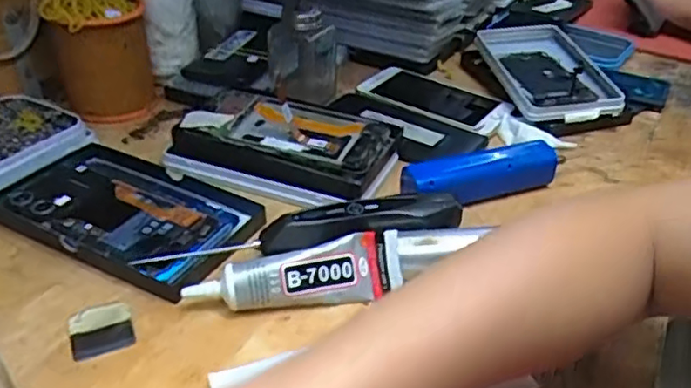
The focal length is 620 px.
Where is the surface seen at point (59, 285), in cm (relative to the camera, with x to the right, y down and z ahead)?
(-18.9, 6.1, 42.6)

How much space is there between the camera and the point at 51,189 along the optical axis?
489mm

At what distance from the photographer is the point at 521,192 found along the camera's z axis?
51.2 centimetres

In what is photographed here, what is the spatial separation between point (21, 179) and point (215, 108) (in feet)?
0.516

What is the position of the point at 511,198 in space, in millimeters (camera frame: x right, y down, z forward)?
(139, 4, 507)

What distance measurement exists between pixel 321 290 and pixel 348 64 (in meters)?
0.391

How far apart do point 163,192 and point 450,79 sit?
1.211ft

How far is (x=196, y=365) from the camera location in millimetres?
368

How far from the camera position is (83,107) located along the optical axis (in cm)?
60.6

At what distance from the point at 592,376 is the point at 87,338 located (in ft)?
1.002

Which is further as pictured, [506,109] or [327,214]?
[506,109]

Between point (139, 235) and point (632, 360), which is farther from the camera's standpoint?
point (139, 235)

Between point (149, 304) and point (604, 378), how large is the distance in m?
0.290

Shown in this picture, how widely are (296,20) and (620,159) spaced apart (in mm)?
332

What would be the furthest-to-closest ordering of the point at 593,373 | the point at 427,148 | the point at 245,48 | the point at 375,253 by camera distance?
the point at 245,48 → the point at 427,148 → the point at 375,253 → the point at 593,373

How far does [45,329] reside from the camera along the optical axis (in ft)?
1.280

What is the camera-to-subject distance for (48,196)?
0.483m

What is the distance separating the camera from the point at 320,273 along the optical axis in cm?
40.1

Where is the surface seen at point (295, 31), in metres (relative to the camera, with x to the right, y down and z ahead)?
(-0.046, -0.152, 0.596)

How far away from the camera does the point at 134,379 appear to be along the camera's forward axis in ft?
1.182

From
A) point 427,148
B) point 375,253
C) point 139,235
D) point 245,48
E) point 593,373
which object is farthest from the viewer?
point 245,48

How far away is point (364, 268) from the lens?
41.0 cm

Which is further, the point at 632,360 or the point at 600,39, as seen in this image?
the point at 600,39
